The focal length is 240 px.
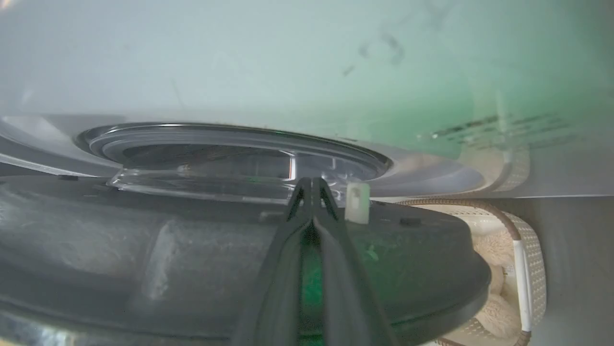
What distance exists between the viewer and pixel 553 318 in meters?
0.37

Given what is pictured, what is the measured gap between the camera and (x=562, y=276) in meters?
0.37

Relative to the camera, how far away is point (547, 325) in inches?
14.64

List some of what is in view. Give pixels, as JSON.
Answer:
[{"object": "glass bowl", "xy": [216, 163]}, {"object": "door", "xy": [144, 269]}]

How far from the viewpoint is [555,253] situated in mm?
371

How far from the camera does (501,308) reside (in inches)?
14.34

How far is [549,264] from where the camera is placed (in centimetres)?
37.4
